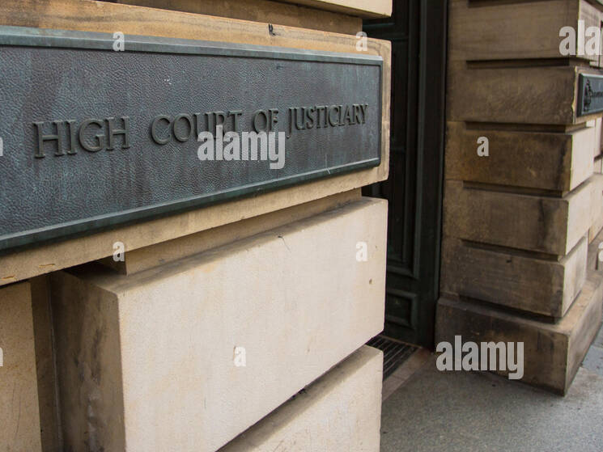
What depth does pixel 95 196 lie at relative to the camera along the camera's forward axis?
130 centimetres

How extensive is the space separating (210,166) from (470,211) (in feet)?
12.5

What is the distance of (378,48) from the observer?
2508mm

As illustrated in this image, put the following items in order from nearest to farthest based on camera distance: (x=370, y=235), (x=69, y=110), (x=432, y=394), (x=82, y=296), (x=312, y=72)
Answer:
(x=69, y=110)
(x=82, y=296)
(x=312, y=72)
(x=370, y=235)
(x=432, y=394)

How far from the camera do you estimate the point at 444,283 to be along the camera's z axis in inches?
208

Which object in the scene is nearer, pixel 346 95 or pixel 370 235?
pixel 346 95

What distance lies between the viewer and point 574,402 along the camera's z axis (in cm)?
458

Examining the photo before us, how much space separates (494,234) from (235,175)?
3.69 meters

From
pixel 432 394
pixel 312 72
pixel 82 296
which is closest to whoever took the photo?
pixel 82 296

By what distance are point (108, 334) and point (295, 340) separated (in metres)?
0.88

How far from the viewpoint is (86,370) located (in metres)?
1.52

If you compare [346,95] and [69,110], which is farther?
[346,95]

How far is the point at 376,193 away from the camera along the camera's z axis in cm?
557

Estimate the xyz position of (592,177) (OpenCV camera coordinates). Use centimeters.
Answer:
(289, -51, 592)

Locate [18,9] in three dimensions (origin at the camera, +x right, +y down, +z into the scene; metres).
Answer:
(-0.61, -0.47, 1.12)

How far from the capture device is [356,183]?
2.44 m

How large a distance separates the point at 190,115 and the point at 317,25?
3.07 ft

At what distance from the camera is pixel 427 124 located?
510 cm

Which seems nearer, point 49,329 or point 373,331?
point 49,329

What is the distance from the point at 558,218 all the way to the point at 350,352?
2.72 meters

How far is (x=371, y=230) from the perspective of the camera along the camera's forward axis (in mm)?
2597

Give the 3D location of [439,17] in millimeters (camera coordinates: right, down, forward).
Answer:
(1182, -1811, 4858)

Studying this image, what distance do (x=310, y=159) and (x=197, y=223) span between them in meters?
0.58
